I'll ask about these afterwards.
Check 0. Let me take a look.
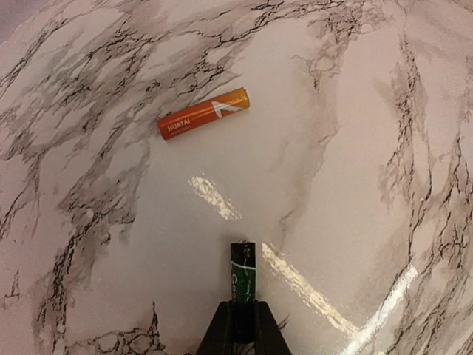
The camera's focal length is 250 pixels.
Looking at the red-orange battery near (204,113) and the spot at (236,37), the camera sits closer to the red-orange battery near (204,113).
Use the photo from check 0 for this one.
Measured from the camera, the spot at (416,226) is 10.5 centimeters away.
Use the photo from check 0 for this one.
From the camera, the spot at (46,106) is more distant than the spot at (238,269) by 2.6 centimeters.
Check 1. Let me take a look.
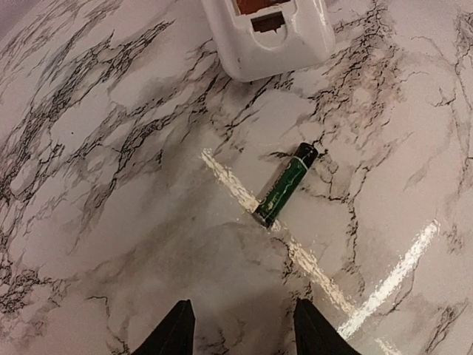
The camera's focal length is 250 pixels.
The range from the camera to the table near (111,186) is 12.9 centimeters.
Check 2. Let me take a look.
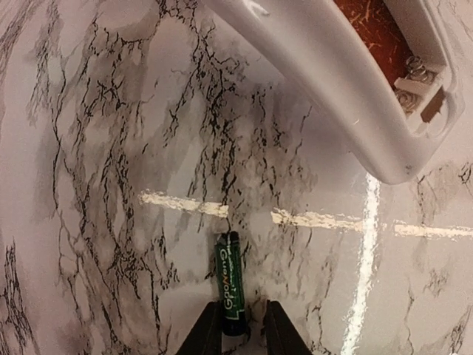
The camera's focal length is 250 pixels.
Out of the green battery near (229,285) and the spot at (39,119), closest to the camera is the green battery near (229,285).
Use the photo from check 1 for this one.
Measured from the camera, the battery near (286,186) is 11.0 centimeters away.
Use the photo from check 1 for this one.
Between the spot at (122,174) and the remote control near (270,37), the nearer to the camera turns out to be the remote control near (270,37).
